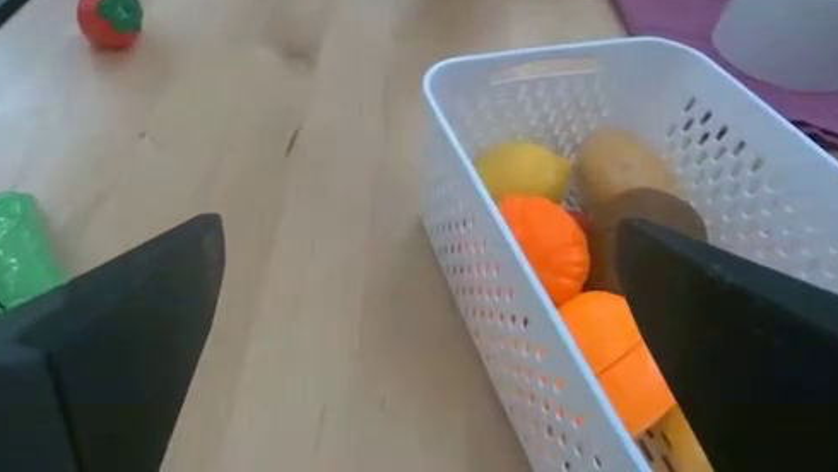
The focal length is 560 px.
Prompt: From the tips of the fingers, how far forward along the approach axis is the basket seen at [792, 212] (cm)?
Response: 12 cm

Prompt: Align with the basket seen at [792, 212]: left or right?
Response: right

